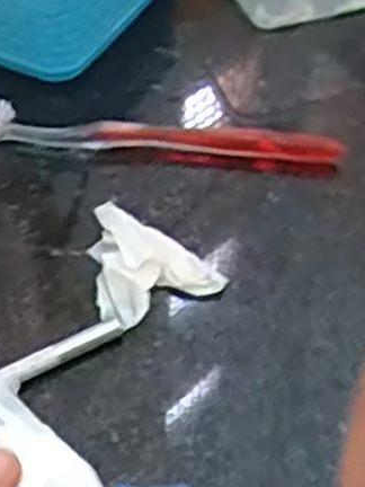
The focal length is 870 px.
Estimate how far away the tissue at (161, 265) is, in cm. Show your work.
Edges: (93, 211), (224, 289)
True span ≈ 6.3 cm
Apparent span = sqrt((224 - 93)^2 + (289 - 211)^2) = 152 px
Distance from the camera = focal length * true span / apparent span = 870 * 6.3 / 152 = 36.1 cm
